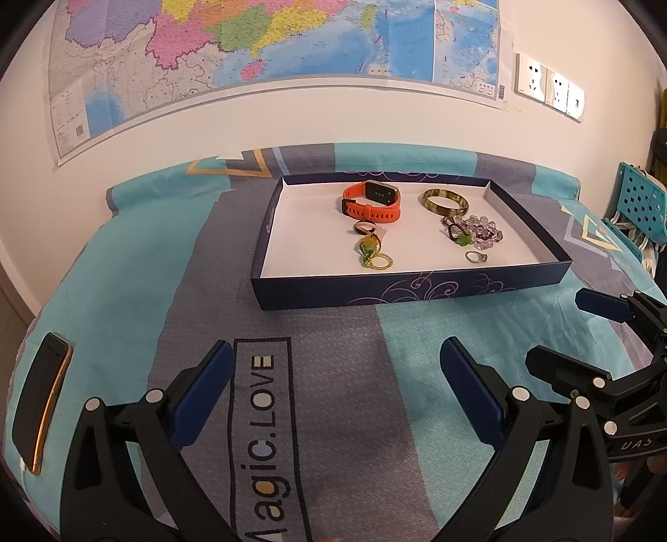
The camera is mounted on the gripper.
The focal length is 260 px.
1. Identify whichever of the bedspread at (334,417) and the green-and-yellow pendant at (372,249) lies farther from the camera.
The green-and-yellow pendant.
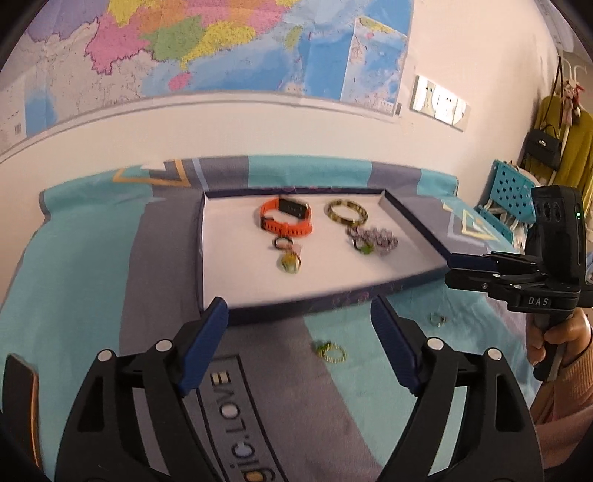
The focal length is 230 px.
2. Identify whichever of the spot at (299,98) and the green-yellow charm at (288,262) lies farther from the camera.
The spot at (299,98).
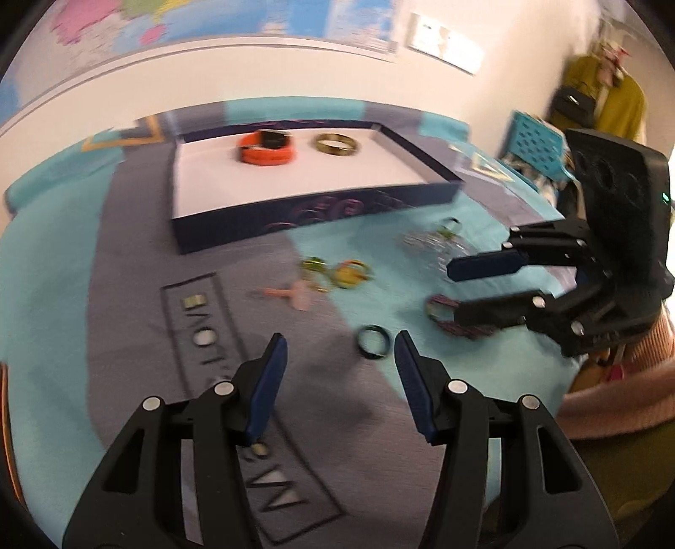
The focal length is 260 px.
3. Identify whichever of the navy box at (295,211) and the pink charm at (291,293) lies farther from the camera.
The navy box.
